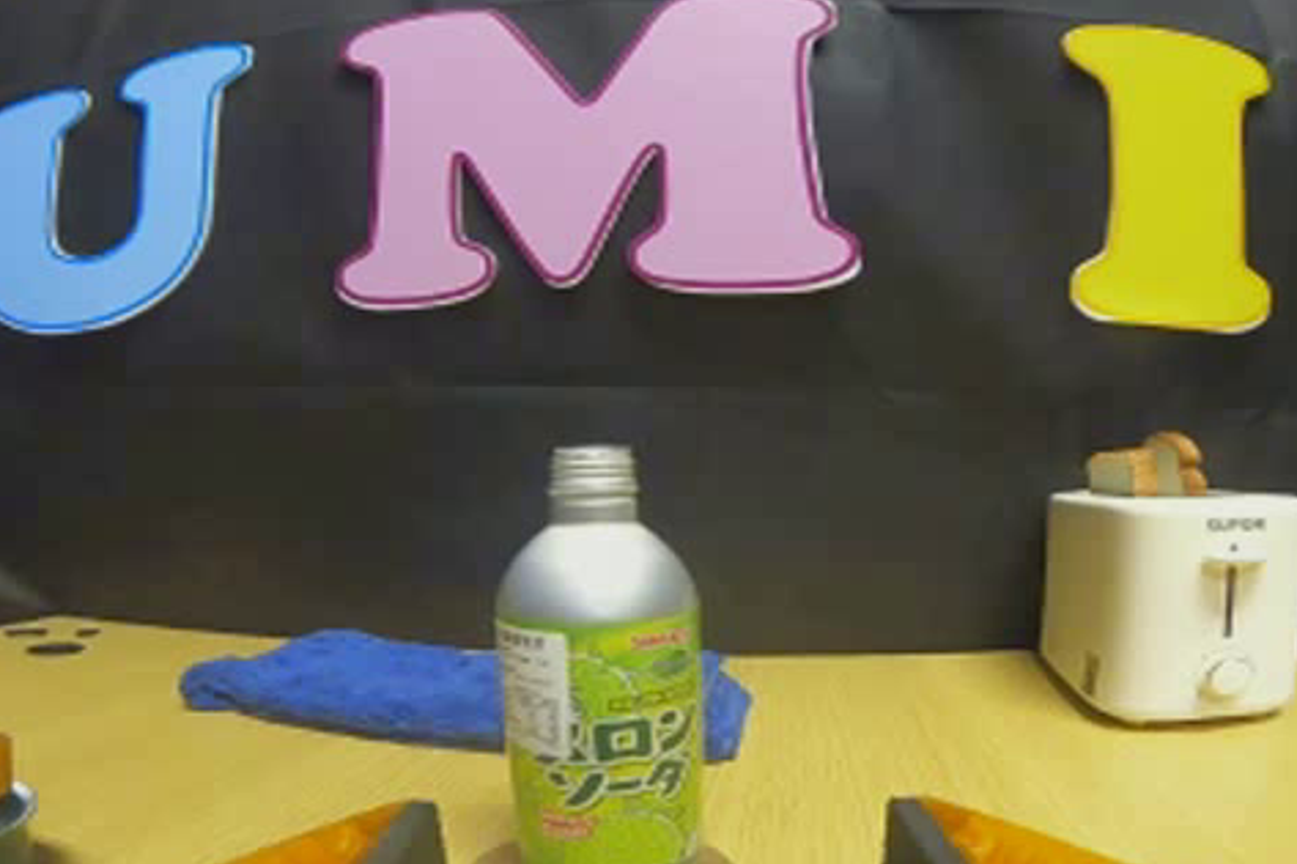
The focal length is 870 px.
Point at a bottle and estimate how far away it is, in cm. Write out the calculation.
Pixel: (599, 602)
Edges: (502, 684), (702, 666)
Span in pixels = √((702 - 502)² + (684 - 666)²) = 201 px
Actual span ≈ 6.2 cm
Depth = focal length · actual span / span in pixels = 870 · 6.2 / 201 = 26.8 cm
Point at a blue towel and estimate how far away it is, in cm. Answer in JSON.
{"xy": [355, 684], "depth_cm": 49.6}
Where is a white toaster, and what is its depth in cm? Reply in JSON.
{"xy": [1169, 566], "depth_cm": 39.3}
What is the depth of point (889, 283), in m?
0.563
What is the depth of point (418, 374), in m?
0.606
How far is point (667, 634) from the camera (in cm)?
26.0
